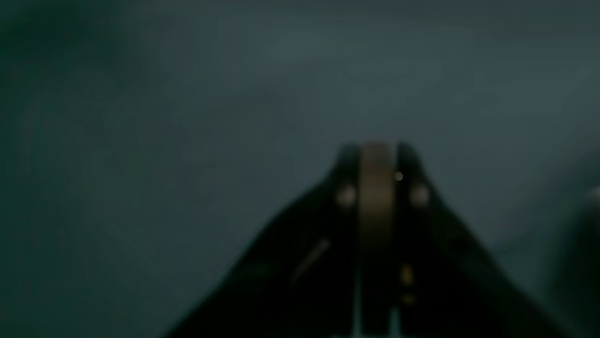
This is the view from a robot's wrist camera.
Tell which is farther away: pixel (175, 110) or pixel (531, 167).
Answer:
pixel (175, 110)
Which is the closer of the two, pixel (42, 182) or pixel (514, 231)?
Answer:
pixel (514, 231)
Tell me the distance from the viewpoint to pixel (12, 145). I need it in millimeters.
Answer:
203 mm
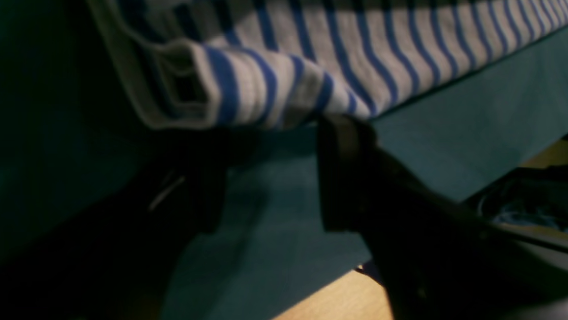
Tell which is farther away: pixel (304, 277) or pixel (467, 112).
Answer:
pixel (467, 112)
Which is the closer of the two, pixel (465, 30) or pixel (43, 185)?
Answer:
pixel (43, 185)
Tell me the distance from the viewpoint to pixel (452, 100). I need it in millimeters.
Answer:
169 mm
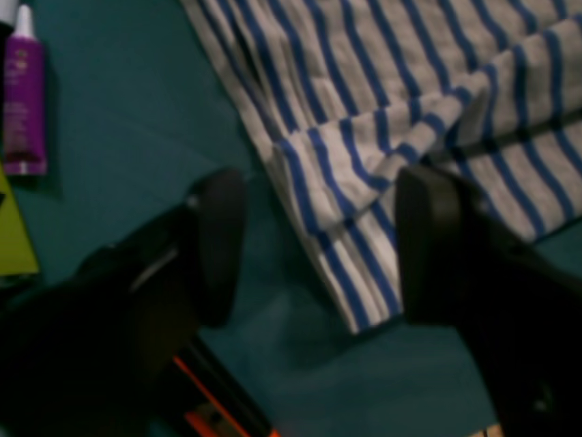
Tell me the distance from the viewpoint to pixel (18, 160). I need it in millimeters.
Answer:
207 mm
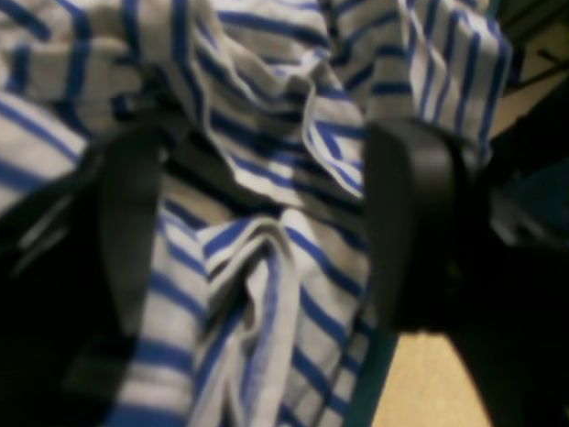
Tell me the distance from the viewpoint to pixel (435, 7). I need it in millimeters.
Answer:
298 mm
